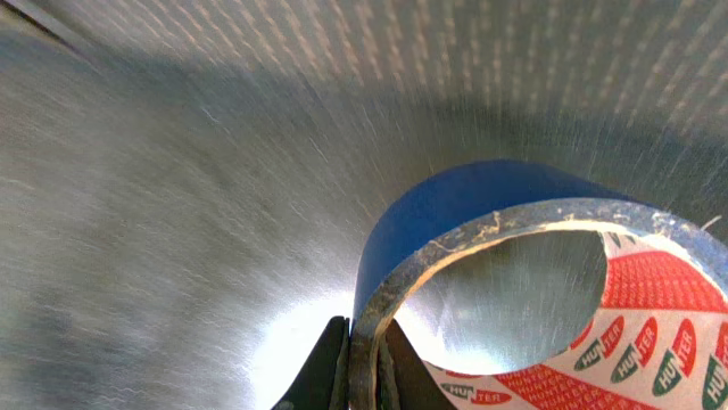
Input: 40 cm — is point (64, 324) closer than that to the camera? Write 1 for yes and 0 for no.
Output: 1
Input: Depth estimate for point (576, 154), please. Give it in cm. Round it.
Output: Roughly 21 cm.
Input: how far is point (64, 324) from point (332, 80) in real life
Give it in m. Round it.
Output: Just about 0.25 m.
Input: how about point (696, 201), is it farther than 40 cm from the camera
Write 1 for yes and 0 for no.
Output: 0
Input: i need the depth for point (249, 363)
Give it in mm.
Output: About 235 mm from the camera.
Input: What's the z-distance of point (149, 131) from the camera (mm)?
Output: Depth: 262 mm.
